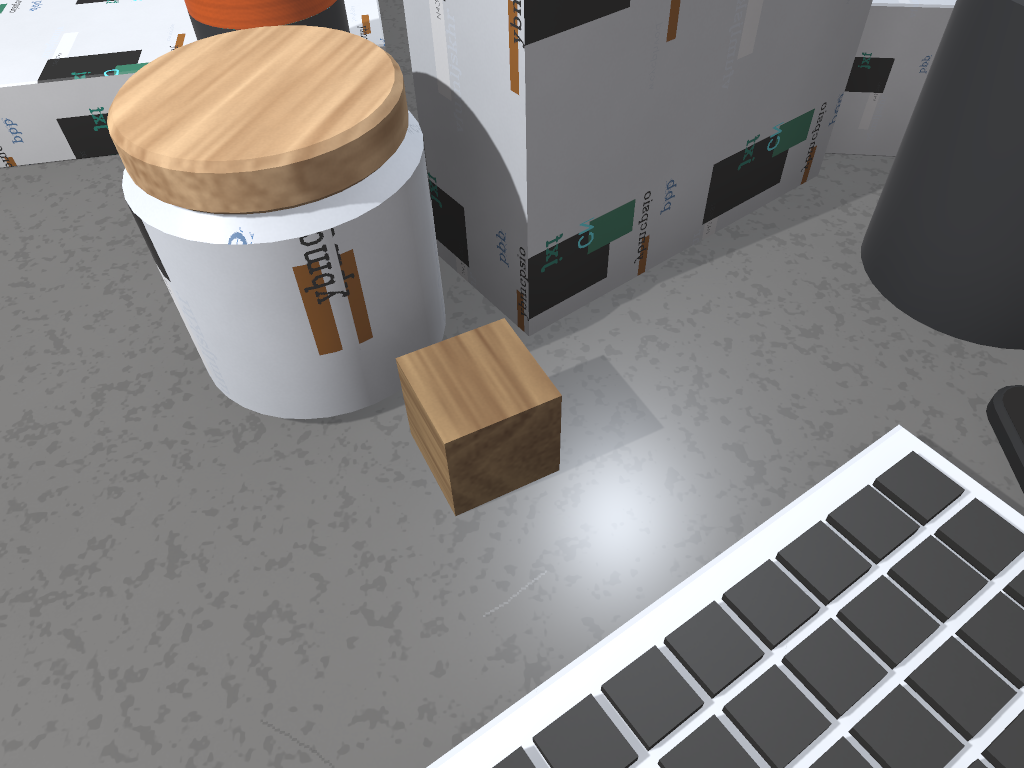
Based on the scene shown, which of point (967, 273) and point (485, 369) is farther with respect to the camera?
point (967, 273)

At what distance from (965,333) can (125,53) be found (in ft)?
1.192

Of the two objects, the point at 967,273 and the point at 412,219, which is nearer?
the point at 412,219

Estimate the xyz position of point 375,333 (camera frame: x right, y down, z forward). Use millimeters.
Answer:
(-40, -15, 223)

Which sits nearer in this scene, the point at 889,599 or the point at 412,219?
the point at 889,599

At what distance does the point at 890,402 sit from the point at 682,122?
11.3cm

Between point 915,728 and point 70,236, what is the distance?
0.338m

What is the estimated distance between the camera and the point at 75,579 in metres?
0.211

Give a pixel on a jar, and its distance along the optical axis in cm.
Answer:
(286,213), 18.9 cm

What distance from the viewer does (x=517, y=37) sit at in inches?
7.58

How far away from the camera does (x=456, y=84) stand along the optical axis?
22.7 cm

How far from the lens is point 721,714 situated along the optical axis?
16.9 centimetres

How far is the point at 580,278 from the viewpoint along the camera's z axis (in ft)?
0.874

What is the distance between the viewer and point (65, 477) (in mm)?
234

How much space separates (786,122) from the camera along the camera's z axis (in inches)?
11.35

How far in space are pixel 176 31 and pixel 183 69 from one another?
18.1 cm

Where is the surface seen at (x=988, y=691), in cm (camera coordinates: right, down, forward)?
(10.5, 6.8, 16.7)

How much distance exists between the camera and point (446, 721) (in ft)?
0.600
